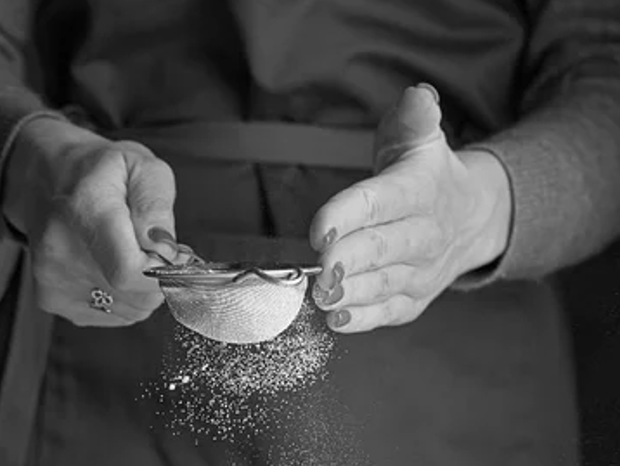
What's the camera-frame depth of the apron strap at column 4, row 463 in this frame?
about 137.8 cm
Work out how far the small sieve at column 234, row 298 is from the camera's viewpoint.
about 118.2 cm
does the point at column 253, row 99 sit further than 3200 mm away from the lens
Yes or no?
no
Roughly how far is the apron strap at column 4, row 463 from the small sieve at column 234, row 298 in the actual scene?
about 26.8 cm
